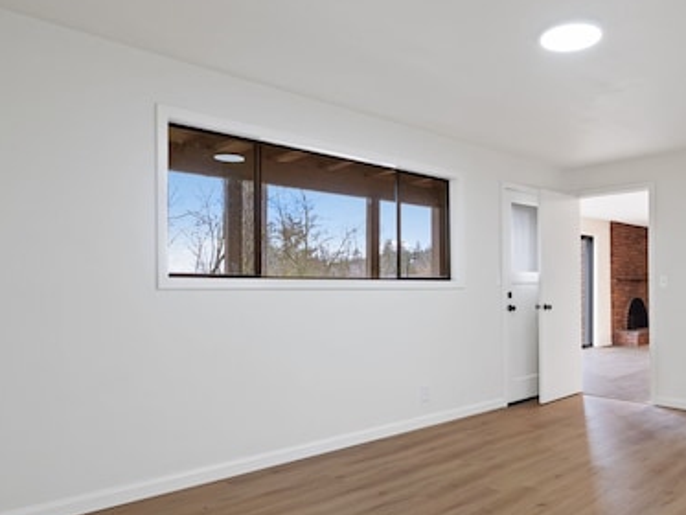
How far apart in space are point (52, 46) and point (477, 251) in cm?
333

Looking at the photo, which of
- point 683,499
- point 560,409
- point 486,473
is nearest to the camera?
point 683,499

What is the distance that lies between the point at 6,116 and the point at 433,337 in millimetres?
3081

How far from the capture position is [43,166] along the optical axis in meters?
2.90

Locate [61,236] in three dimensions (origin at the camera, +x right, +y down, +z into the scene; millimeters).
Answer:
(-1361, -86, 2913)

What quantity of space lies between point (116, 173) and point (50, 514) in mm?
1731

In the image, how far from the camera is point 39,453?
2762 mm

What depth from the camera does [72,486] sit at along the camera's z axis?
9.29 ft

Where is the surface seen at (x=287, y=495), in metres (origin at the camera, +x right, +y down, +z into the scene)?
(-0.29, 1.31, 2.96)

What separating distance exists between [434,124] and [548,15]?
178 cm

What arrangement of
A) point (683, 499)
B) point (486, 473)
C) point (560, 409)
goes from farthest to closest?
1. point (560, 409)
2. point (486, 473)
3. point (683, 499)

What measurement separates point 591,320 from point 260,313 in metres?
8.45

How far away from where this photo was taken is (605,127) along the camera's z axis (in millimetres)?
4254

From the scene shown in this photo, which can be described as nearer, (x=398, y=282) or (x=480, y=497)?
(x=480, y=497)

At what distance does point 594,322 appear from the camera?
10.0 meters

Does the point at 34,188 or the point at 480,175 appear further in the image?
the point at 480,175

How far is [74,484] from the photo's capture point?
9.30 ft

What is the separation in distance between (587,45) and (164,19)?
6.95ft

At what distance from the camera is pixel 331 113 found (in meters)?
3.96

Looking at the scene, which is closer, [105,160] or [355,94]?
[105,160]

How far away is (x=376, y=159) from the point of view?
13.8 feet

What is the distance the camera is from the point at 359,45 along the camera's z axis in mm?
3020

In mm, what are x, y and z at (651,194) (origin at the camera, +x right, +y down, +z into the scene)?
(2987, -608, 5039)
